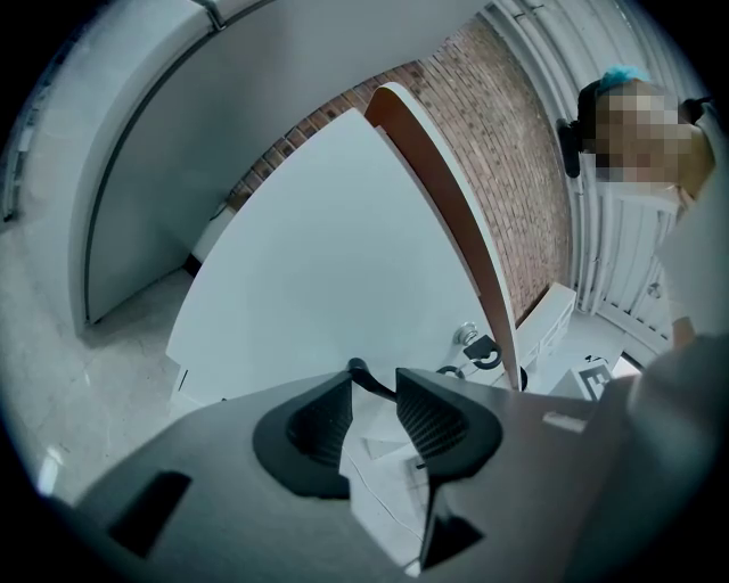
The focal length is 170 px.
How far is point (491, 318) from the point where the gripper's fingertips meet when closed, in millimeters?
338

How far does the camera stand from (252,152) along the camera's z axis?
0.398 meters

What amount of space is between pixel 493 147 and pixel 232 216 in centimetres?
133.8

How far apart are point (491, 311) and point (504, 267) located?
3.357 ft

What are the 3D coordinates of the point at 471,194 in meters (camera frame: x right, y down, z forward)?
(0.106, -0.099, 0.151)

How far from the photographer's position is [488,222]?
85.1 centimetres

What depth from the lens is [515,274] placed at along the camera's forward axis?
1089 mm

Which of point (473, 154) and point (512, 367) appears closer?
point (512, 367)

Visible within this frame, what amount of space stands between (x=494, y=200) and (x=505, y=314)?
92.3cm

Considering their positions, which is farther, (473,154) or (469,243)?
(473,154)

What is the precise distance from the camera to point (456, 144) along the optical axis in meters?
0.637

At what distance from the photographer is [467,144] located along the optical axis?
25.37 inches

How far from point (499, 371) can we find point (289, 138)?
1179 mm

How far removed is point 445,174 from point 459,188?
0.065 feet

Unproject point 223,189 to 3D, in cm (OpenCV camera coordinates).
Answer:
(-49.7, -33.9, 43.5)

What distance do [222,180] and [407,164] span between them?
57.9cm

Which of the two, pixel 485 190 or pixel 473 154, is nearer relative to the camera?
pixel 473 154

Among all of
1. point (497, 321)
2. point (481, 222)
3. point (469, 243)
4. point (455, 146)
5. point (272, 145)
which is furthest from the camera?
point (455, 146)

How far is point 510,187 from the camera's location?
2.591ft

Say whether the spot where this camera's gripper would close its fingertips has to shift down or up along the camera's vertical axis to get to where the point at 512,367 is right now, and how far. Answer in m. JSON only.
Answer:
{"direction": "down", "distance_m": 0.191}

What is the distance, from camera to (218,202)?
18.28 inches

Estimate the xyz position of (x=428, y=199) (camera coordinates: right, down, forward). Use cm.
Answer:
(7.8, -11.6, 20.4)

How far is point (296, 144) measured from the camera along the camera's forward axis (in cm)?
51.8

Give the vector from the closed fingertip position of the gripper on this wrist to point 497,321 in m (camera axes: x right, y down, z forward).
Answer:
(0.263, 0.017, 0.203)

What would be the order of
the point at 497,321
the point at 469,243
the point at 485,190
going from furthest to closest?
the point at 485,190 > the point at 497,321 > the point at 469,243

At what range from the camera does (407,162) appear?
0.179m

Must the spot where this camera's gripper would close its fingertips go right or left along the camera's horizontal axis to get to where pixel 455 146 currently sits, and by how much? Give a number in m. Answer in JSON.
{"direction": "right", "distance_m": 0.409}
